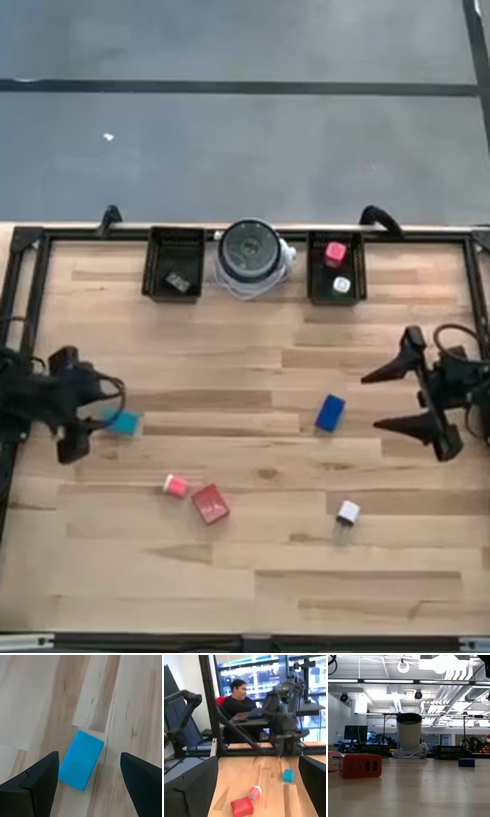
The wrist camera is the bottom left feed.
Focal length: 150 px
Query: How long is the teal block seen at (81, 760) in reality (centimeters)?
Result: Physically, the teal block seen at (81, 760) is about 7.2 centimetres in length.
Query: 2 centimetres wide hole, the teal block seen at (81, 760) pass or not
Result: No
